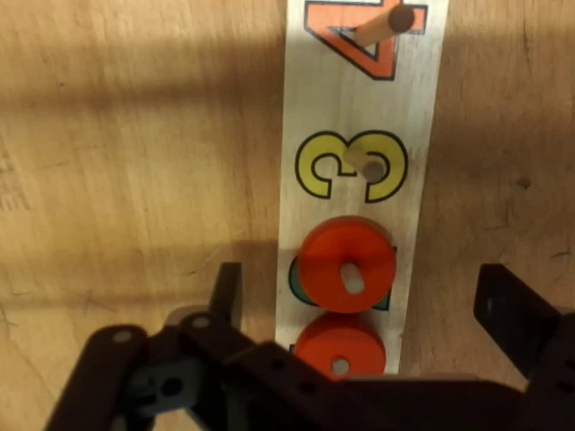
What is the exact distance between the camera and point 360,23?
157 millimetres

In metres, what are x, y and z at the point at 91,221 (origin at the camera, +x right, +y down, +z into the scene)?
(-0.080, 0.002, 0.177)

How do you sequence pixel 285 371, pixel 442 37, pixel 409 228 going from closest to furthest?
pixel 285 371, pixel 442 37, pixel 409 228

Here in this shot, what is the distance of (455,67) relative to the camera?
164 millimetres

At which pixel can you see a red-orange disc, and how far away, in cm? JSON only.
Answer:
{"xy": [340, 255], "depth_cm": 16.9}

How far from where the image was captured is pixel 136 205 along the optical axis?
17.5cm

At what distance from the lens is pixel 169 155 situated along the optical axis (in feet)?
0.56

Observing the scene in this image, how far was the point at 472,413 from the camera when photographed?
86 mm

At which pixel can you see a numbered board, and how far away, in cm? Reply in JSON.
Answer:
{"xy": [353, 108], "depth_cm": 16.6}

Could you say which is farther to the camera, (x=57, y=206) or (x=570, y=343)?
(x=57, y=206)

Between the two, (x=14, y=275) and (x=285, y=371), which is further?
(x=14, y=275)

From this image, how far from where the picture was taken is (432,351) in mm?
199

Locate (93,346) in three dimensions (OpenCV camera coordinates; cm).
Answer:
(-4.5, 3.1, 10.2)

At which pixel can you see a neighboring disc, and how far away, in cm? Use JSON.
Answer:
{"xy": [339, 340], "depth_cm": 17.5}

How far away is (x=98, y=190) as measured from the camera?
173 mm

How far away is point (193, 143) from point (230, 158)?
0.02 metres

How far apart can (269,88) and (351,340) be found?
10.3 cm

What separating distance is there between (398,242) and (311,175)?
0.05 m

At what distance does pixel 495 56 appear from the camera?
6.43 inches
